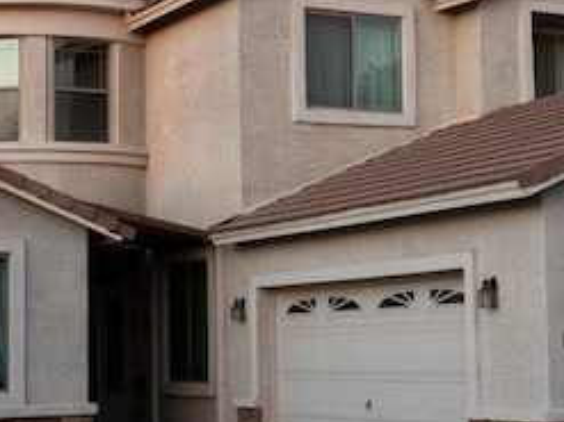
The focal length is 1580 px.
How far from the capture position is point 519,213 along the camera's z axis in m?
15.0

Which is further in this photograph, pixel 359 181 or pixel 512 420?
pixel 359 181

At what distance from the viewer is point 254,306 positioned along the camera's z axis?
19431 millimetres

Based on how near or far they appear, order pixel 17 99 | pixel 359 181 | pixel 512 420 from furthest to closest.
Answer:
pixel 17 99 > pixel 359 181 > pixel 512 420

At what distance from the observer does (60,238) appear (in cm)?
1900

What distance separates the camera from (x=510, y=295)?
1510 cm

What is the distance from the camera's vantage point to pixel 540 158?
48.9 ft

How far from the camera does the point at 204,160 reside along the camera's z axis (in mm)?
20861

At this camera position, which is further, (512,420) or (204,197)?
(204,197)

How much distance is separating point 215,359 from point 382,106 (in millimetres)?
3997

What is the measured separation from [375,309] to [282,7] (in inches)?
185

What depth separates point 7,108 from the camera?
2217cm

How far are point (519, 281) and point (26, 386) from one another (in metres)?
6.48

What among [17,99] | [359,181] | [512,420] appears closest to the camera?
[512,420]

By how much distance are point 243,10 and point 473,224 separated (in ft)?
18.5

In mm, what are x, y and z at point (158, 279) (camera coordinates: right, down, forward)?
(-1716, 956, 22136)

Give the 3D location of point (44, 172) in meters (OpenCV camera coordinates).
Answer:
(-3.25, -0.53, 21.89)

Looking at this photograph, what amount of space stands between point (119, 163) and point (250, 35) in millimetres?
3329

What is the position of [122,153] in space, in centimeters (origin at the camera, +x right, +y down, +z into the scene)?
(-224, -80, 2231)

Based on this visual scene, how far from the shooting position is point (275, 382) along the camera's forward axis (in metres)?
19.4

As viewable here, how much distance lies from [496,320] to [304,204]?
13.3 ft

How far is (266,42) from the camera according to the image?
20141 mm
